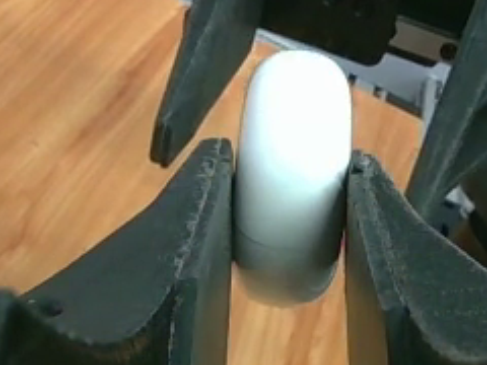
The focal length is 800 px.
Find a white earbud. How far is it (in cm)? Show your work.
Location: (295, 128)
Edges: (280, 305), (303, 50)
Apparent size = √((303 − 280)² + (305 − 50)²) = 256 px
Actual size ≈ 4.6 cm
Depth = focal length × actual size ÷ apparent size = 800 × 4.6 ÷ 256 = 14.4 cm
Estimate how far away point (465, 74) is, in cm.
17.7
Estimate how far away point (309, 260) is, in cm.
13.2
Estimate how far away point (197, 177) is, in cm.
12.3
